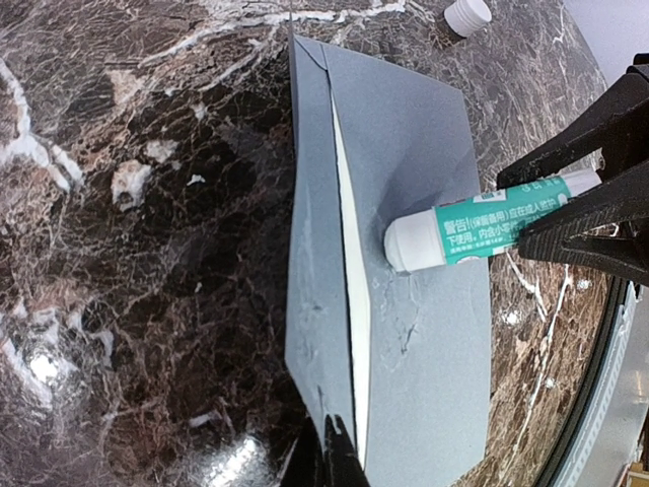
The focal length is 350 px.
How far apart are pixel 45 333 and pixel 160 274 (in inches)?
1.75

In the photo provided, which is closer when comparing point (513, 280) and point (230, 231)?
point (230, 231)

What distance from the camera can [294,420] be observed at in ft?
0.389

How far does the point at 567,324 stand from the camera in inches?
8.68

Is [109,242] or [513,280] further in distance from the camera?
[513,280]

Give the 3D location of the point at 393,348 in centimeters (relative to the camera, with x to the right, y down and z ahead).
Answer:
(3.2, 4.2, 13.5)

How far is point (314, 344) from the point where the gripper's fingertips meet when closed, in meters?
0.032

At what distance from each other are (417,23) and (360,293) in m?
0.158

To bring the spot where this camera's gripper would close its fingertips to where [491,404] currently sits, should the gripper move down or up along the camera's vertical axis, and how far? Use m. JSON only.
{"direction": "down", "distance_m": 0.038}

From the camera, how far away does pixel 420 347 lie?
5.58 inches

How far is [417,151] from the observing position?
0.497 ft

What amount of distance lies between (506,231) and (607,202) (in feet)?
0.124

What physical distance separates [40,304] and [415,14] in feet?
0.748

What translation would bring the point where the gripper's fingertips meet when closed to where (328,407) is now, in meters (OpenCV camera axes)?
(0.002, 0.005, 0.026)

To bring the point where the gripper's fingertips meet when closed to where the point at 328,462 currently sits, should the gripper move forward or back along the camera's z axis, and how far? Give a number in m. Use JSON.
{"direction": "back", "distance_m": 0.025}

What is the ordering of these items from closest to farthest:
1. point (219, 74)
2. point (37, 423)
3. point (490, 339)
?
point (37, 423) → point (219, 74) → point (490, 339)

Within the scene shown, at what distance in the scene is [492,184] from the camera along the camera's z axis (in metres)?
0.181

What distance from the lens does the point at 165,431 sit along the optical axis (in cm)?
9.8

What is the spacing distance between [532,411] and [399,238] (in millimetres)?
184

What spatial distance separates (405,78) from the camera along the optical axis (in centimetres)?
15.4

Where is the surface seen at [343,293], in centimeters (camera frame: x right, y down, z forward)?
(1.0, 1.8, 12.5)

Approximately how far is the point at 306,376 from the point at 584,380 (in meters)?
0.296

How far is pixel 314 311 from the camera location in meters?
0.119

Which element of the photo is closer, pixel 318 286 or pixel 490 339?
pixel 318 286

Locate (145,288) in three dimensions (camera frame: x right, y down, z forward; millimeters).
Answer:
(-54, 14, 100)

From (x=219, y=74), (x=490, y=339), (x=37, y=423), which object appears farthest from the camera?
(x=490, y=339)

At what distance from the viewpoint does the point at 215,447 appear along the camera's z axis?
104 mm
